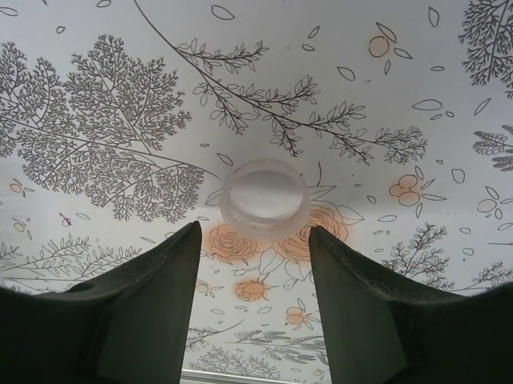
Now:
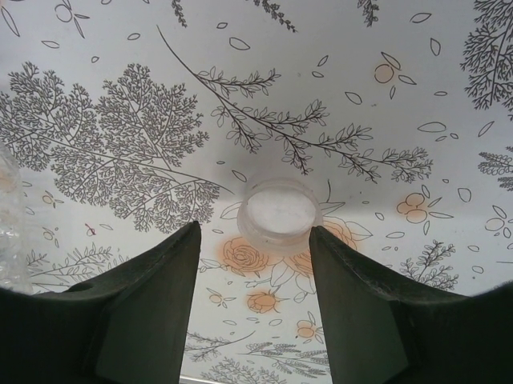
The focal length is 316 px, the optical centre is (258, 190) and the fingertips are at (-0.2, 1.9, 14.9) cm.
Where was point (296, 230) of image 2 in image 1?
[283, 214]
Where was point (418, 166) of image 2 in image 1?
[412, 147]
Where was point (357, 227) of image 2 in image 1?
[349, 211]
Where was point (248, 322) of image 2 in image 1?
[236, 311]
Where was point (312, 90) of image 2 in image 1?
[302, 64]
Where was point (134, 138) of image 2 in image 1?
[109, 119]
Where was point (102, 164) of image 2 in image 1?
[75, 148]
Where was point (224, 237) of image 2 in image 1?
[209, 224]
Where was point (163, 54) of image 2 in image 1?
[137, 23]
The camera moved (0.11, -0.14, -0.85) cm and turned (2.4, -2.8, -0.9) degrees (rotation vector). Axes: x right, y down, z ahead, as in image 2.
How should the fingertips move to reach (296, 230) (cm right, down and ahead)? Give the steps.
In image 1: (283, 214)
Lens distortion: small
Without the rotation = (283, 214) rotated by (-2.4, 2.8, 0.9) degrees = (298, 228)
Shift in x = 298 - 296 = 2 px, too small to triangulate
Depth ≈ 16.7 cm
Right of the camera = (x - centre x) * depth / focal length = (296 - 258) * 16.7 / 316 = 2.0 cm
Down from the camera = (y - centre y) * depth / focal length = (230 - 190) * 16.7 / 316 = 2.1 cm
Offset = (right, down, depth) - fingertips = (2.0, 2.1, 16.7) - (-0.2, 1.9, 14.9) = (2.2, 0.2, 1.8) cm
Is that point where the fingertips would close? maybe
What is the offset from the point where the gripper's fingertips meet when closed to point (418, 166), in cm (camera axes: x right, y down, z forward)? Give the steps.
In image 1: (412, 147)
Lens distortion: small
Without the rotation = (412, 147) rotated by (-2.4, 2.8, 0.9) degrees = (431, 162)
Shift in x = 431 - 418 = 13 px
Pixels from centre = 431 - 258 = 173 px
Depth = (focal length * move right - pixels from centre * move ahead) / shift = (316 * 0.11 - 173 * (-0.85)) / 13 = (34.76 - (-147.05)) / 13 = 181.81 / 13 = 14.0 cm
Right of the camera = (x - centre x) * depth / focal length = (418 - 258) * 14.0 / 316 = 7.1 cm
Down from the camera = (y - centre y) * depth / focal length = (166 - 190) * 14.0 / 316 = -1.1 cm
Offset = (right, down, depth) - fingertips = (7.1, -1.1, 14.0) - (-0.2, 1.9, 14.9) = (7.3, -3.0, -0.9) cm
Is that point where the fingertips would close? no
